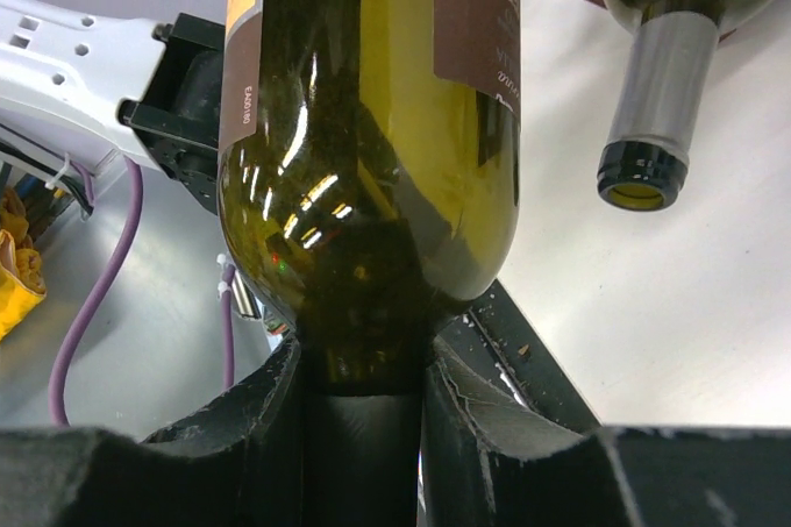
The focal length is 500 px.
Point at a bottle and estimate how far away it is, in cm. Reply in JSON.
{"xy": [371, 130], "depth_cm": 9.8}
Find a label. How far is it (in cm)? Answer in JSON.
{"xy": [477, 23], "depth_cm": 10.4}
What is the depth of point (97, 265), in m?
0.520
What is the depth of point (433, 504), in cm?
11.4
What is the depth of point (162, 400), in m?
0.392
